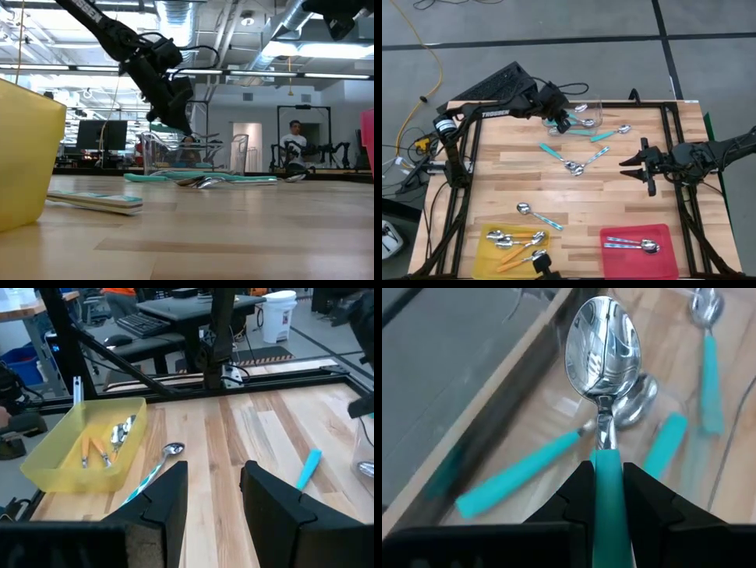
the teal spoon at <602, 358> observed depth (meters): 0.118
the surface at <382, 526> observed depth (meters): 0.198
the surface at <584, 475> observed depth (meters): 0.089
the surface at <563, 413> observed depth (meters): 0.241
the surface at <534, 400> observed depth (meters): 0.248
